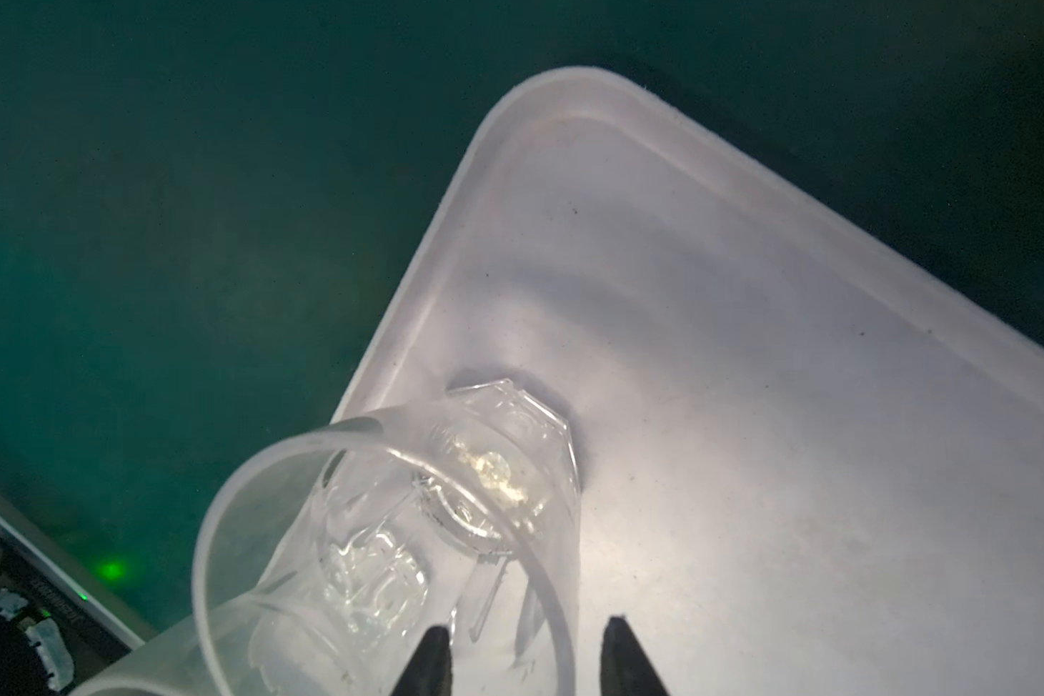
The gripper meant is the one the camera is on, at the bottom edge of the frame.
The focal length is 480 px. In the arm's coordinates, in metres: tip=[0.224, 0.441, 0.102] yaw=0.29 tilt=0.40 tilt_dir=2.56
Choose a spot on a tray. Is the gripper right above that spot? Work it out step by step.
Tray: pixel (827, 464)
Going straight down, the gripper lands at: (568, 489)
Offset right in the image ~ 0.081 m
Offset up in the image ~ 0.014 m
Image right, in the arm's axes = (cos(yaw), sin(yaw)) = (cos(0.29), sin(0.29)) = (0.958, 0.286)
Image up, in the arm's axes = (-sin(yaw), cos(yaw)) = (-0.286, 0.958)
Move = offset right * image right + offset up * image up = 0.081 * (0.958, 0.286) + 0.014 * (-0.286, 0.958) = (0.074, 0.037) m
Goal = tip + move = (0.224, 0.441) + (0.074, 0.037) = (0.298, 0.478) m
Distance to move = sqrt(0.074**2 + 0.037**2) = 0.083 m
Lined up (within 0.02 m)? 0.083 >= 0.02, so no
